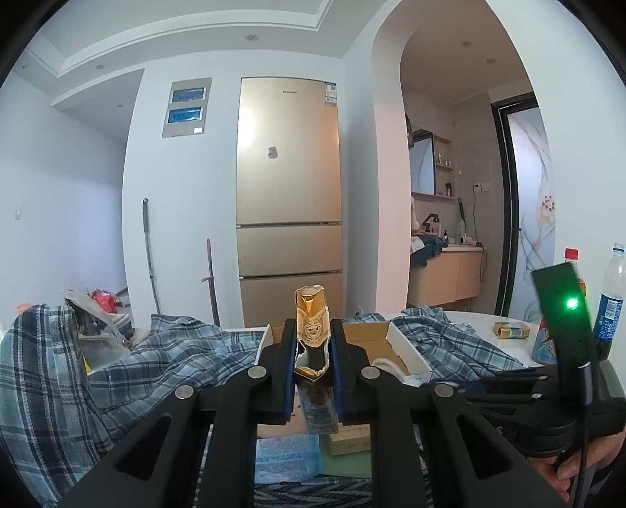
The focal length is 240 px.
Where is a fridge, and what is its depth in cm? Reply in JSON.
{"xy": [288, 135], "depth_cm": 105.0}
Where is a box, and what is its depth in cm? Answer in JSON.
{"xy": [505, 330], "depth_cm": 38.3}
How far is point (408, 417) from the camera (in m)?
0.052
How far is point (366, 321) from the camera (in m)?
0.558
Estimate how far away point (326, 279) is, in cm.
120.7
